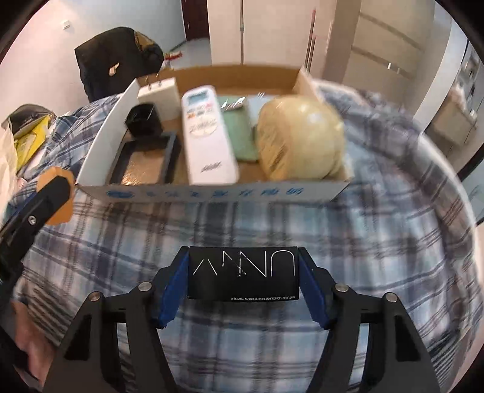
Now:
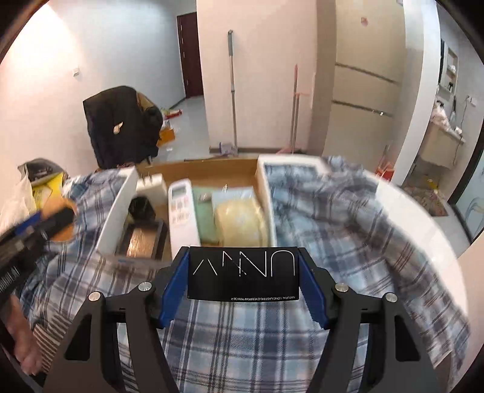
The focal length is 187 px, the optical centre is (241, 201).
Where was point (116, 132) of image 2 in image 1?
[111, 74]
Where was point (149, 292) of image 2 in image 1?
on the gripper
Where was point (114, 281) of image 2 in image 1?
[104, 228]
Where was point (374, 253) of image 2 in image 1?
[425, 200]
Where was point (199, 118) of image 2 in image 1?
[201, 58]
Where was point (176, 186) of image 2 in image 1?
[194, 92]
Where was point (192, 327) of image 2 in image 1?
hidden
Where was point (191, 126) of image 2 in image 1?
[193, 66]
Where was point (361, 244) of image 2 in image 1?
[414, 187]
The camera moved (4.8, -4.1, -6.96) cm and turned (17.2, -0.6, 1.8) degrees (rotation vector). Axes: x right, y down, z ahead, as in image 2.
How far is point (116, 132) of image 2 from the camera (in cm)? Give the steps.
Match in image 1: (111, 74)
Lens distortion: too large to triangulate
Depth by eye ≈ 109.7 cm
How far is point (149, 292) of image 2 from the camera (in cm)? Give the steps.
Match in image 1: it moves with the camera, so can't triangulate
Depth by eye ≈ 7.0 cm
